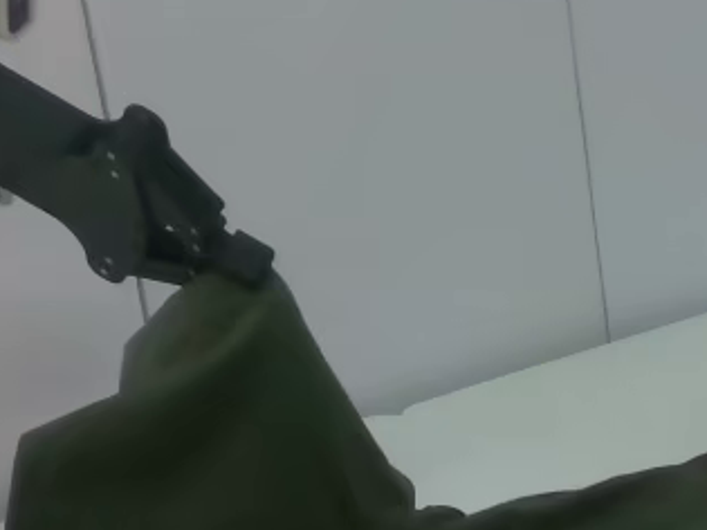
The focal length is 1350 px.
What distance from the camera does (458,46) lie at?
1039 mm

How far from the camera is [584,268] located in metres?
1.106

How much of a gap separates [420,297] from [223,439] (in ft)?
1.596

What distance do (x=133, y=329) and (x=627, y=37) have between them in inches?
18.65

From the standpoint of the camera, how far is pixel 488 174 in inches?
41.64

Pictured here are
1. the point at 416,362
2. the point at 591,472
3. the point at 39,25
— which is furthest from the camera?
the point at 416,362

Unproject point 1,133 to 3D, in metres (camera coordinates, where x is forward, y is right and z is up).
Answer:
(0.577, -0.143, 0.053)

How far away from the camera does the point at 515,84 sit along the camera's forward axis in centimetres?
106.4

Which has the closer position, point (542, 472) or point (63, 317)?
point (542, 472)

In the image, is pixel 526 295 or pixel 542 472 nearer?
pixel 542 472

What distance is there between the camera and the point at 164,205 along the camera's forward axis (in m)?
0.582

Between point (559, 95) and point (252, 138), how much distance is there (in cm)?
26.8

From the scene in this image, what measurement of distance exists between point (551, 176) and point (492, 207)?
0.199ft

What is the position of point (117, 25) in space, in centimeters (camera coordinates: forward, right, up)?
(91.9, -15.3, 15.6)

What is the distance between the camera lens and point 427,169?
103.1cm

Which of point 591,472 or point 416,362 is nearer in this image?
point 591,472

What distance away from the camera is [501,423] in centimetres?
90.3

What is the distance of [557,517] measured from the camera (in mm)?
658

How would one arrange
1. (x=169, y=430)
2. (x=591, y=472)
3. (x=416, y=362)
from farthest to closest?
(x=416, y=362), (x=591, y=472), (x=169, y=430)

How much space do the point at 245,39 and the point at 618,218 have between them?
35.4 centimetres

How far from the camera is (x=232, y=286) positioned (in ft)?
1.925

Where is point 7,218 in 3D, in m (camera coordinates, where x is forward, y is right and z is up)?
(0.891, -0.218, 0.028)

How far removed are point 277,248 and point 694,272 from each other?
1.293ft
